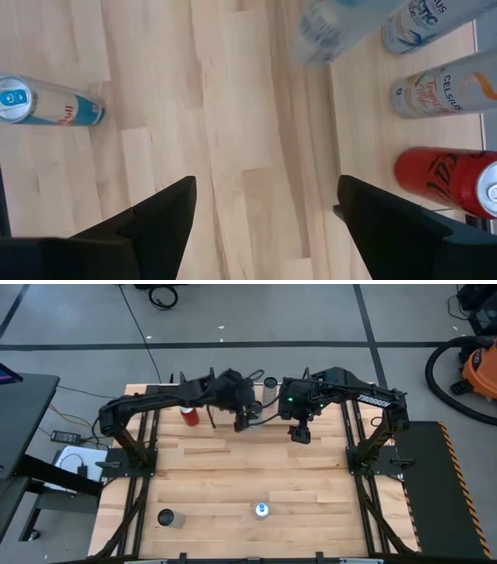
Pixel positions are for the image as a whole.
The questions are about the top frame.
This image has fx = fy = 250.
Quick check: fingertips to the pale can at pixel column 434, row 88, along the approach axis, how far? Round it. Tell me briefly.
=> About 16 cm along the axis.
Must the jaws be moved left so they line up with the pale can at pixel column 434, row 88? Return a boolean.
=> False
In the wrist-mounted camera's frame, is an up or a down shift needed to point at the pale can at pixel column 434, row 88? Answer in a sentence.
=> That's a move up.
